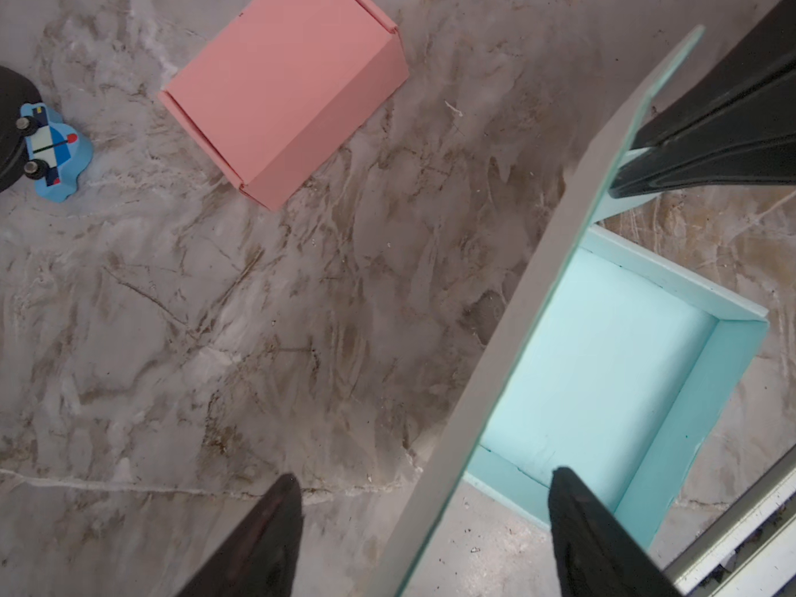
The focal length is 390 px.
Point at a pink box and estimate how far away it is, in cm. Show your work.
Pixel: (299, 70)
Edges: (211, 157), (369, 0)
Span in the image = √((369 - 211)² + (157 - 0)²) = 223 px
True span ≈ 15.2 cm
Depth = focal length × true span / span in the image = 390 × 15.2 / 223 = 26.6 cm
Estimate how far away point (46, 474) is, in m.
0.30
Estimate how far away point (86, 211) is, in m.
0.33
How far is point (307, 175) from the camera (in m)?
0.30
